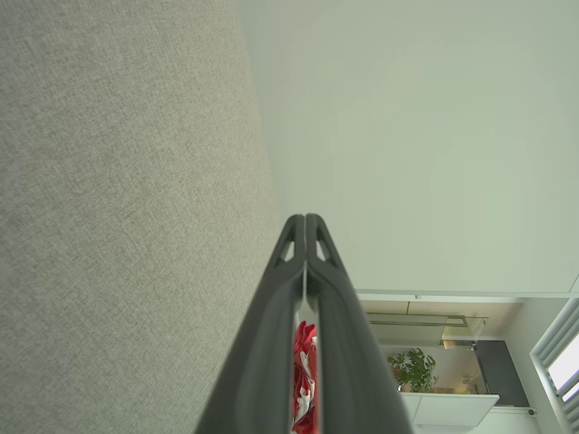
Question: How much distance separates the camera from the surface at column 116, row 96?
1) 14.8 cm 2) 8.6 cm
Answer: 1

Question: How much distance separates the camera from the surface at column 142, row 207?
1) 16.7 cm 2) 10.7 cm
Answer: 1

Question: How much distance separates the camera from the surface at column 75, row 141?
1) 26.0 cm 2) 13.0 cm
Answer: 2

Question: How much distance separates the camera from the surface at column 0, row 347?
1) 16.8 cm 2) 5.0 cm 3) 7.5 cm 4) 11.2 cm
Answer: 4

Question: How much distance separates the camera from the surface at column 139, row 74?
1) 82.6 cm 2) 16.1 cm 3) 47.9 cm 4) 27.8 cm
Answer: 2

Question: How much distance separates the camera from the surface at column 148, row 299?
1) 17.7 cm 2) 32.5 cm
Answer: 1

